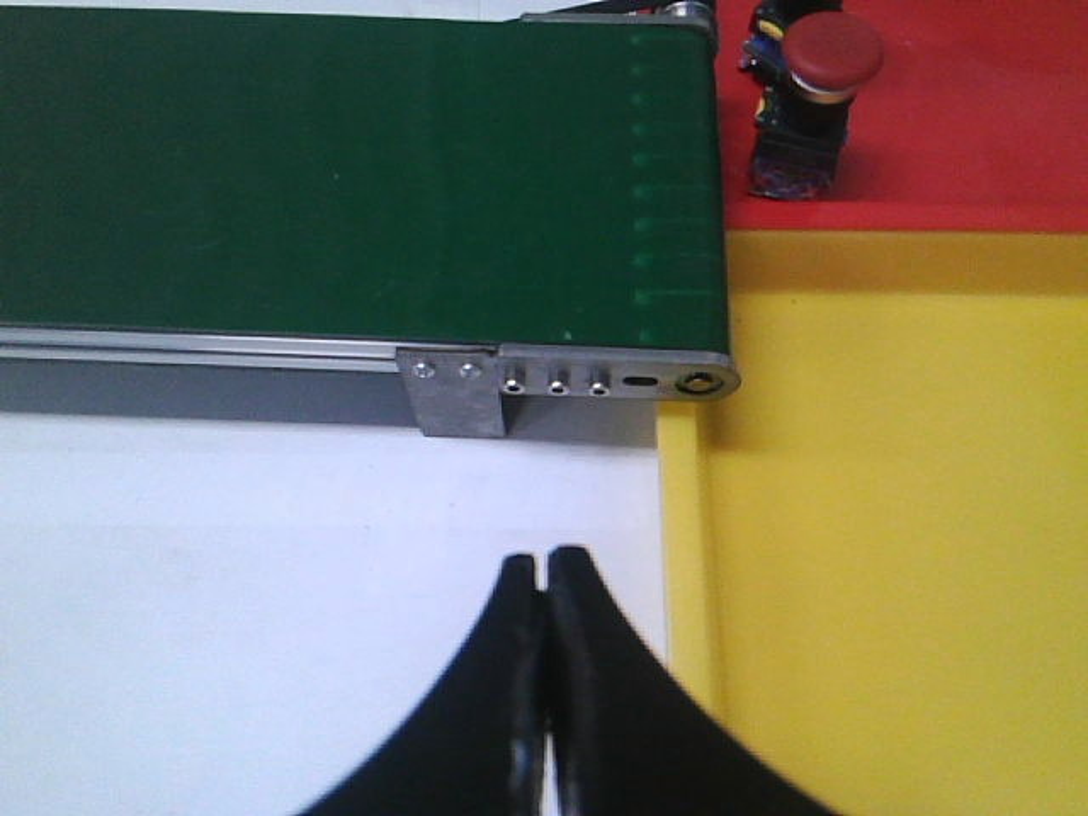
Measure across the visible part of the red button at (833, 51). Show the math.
Physical span ≈ 3.6 cm
Edges: (782, 51), (881, 51)
Span in the image = 881 − 782 = 99 px
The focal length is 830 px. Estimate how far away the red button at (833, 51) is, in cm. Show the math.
Distance from the camera = focal length × physical span ÷ span in the image = 830 × 3.6 ÷ 99 = 30.2 cm
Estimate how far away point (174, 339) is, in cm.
28.4
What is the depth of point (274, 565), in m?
0.32
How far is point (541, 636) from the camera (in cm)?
9.0
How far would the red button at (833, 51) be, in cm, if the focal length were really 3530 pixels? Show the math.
Distance from the camera = focal length × physical span ÷ span in the image = 3530 × 3.6 ÷ 99 = 128.4 cm
